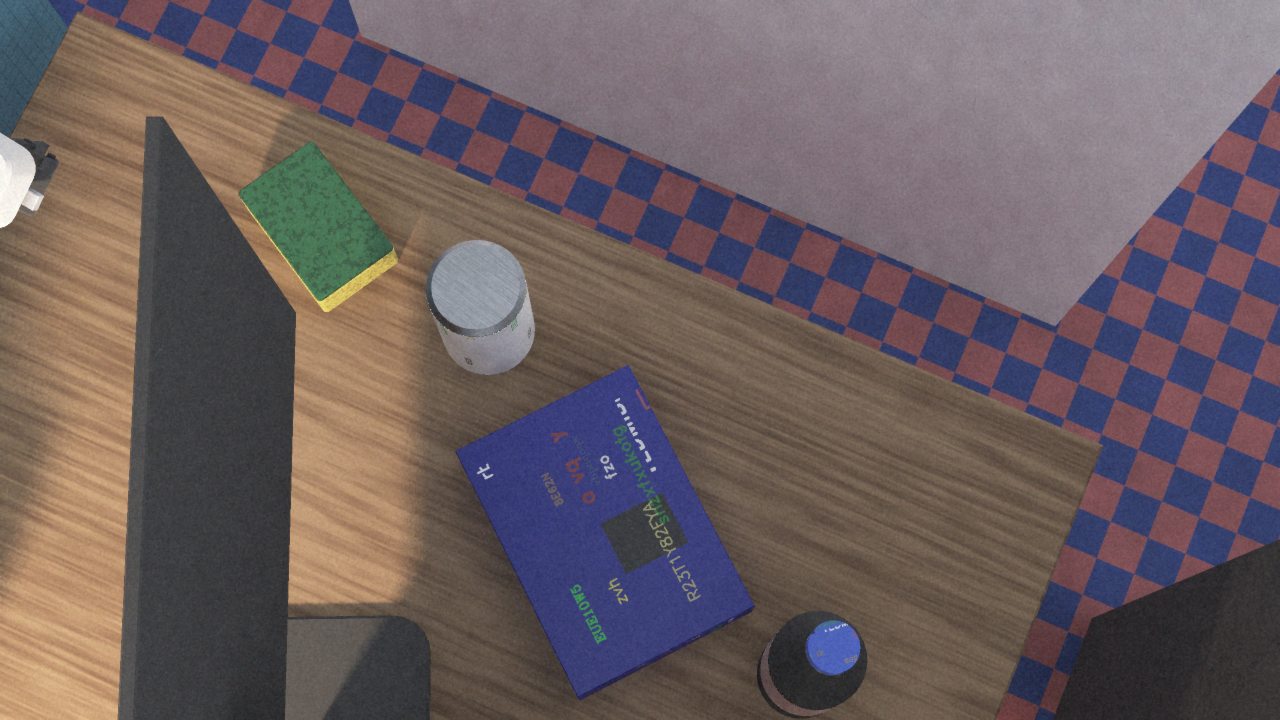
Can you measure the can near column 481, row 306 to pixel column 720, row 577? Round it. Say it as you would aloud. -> twenty-four centimetres
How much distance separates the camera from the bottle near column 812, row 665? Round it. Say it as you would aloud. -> one hundred eleven centimetres
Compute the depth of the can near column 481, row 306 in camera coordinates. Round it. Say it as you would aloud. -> one hundred twenty-six centimetres
